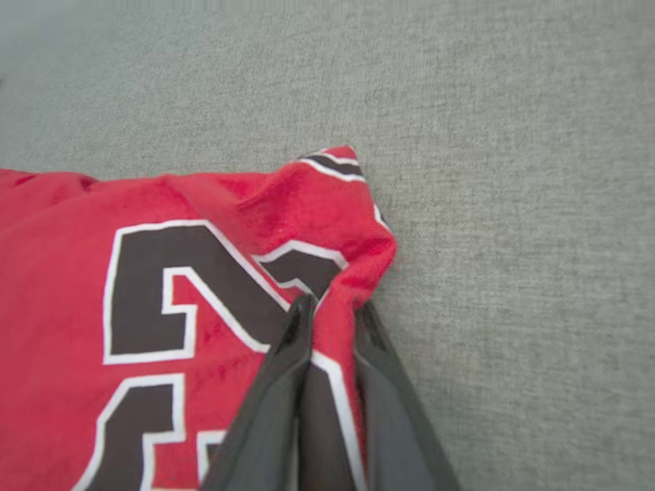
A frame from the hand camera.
the garment at pixel (x=59, y=286) to the surface at (x=334, y=97) straight line - 12.6 centimeters
the surface at (x=402, y=105) / the surface at (x=485, y=327) distance - 8.4 centimeters
the garment at pixel (x=59, y=286) or the surface at (x=97, y=73) in front - the garment at pixel (x=59, y=286)
depth of the surface at (x=334, y=97) - 14.1 centimeters
the surface at (x=248, y=73) depth estimate - 16.6 centimeters
